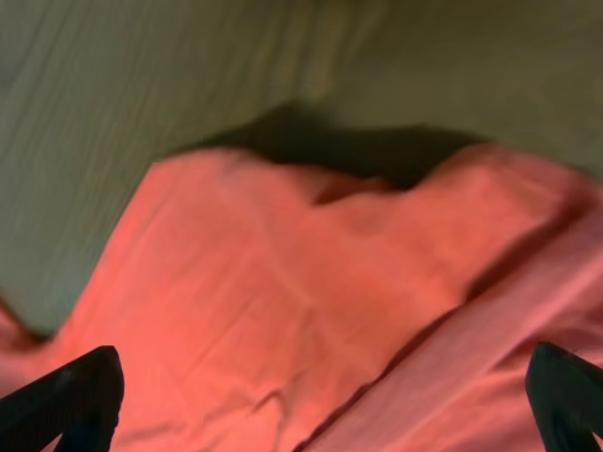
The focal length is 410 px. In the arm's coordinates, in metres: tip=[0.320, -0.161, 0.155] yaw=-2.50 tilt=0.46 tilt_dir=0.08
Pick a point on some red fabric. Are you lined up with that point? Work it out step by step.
Red fabric: pixel (278, 272)
Where the gripper would land: (427, 240)
Gap right in the picture ≈ -0.104 m
Gap up in the picture ≈ -0.035 m
Picture right, in the arm's axes = (cos(yaw), sin(yaw)) = (cos(-2.50), sin(-2.50)) = (-0.801, -0.598)
Picture up, in the arm's axes = (-sin(yaw), cos(yaw)) = (0.598, -0.801)
Move = gap right · picture right + gap up · picture up = -0.104 · (-0.801, -0.598) + (-0.035) · (0.598, -0.801) = (0.062, 0.090) m
Target = tip + move = (0.320, -0.161) + (0.062, 0.090) = (0.382, -0.071) m
Distance to move = √(0.062² + 0.090²) = 0.109 m
Lined up (within 0.02 m)? 0.109 ≥ 0.02, so no
